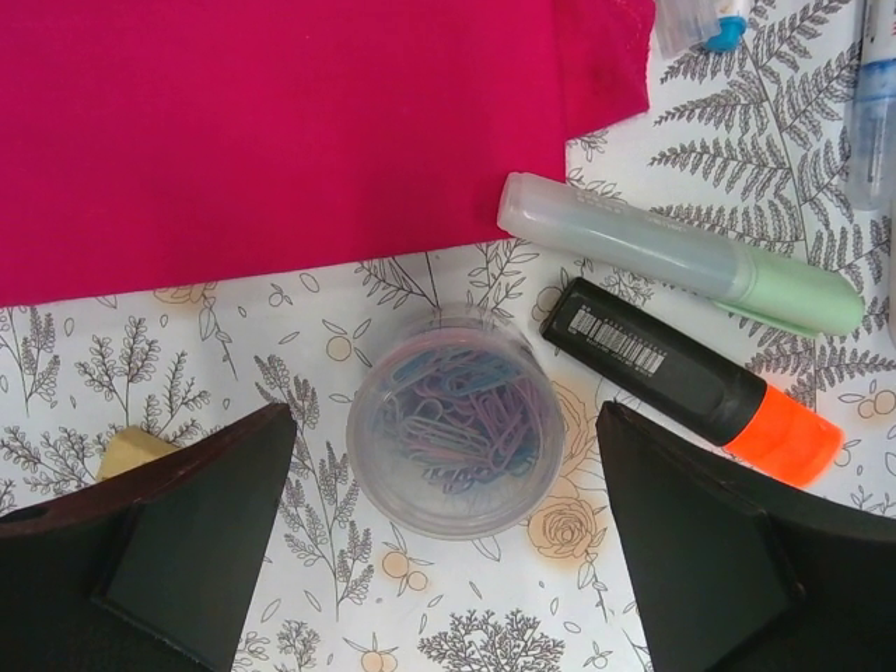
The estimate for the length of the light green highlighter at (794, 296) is 11.7 cm.
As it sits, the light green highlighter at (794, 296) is 2.9 cm tall.
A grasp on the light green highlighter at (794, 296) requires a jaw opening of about 1.9 cm.
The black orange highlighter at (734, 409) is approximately 2.6 cm in width.
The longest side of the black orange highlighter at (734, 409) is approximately 10.6 cm.
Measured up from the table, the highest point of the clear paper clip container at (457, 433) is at 5.4 cm.
